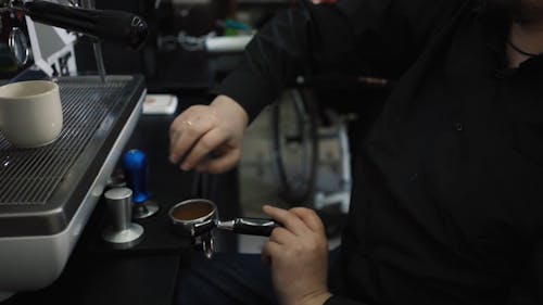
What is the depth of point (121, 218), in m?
0.721
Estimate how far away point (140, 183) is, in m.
0.777
